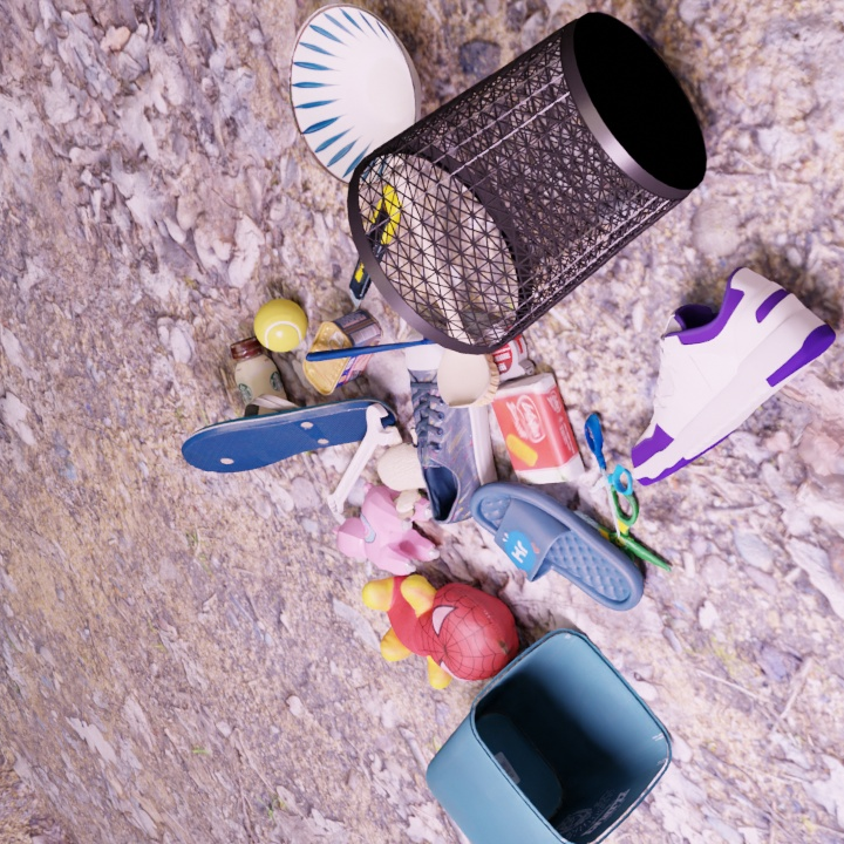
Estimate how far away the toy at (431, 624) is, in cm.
131.2
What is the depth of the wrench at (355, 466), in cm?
132.9
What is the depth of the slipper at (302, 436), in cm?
132.7
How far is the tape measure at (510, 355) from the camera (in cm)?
113.7
